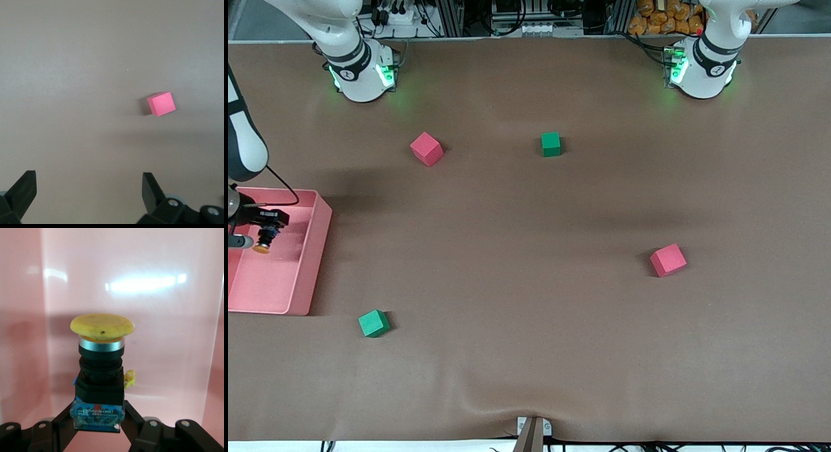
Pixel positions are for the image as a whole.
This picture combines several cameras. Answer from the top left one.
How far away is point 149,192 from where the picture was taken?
0.127m

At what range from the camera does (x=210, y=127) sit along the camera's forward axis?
647mm

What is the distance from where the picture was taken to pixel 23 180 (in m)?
0.125

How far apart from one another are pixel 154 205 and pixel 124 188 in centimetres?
58.1

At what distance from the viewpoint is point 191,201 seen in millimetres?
676

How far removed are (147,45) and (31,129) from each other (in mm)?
485

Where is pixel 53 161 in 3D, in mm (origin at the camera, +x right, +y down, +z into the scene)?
(-208, 176, 631)

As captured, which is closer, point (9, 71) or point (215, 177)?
point (9, 71)

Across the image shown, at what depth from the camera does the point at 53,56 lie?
58.9 centimetres

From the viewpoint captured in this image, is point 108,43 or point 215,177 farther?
point 215,177

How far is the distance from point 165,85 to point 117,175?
0.356 metres

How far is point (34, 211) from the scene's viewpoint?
650 mm

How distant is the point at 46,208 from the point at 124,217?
29.4 cm

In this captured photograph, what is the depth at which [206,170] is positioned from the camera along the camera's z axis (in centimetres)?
66.5

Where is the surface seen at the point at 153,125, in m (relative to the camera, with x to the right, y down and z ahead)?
(0.143, 0.046, 0.635)

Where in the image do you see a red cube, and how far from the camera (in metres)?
(161, 103), 0.566 metres

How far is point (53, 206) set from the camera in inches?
25.66
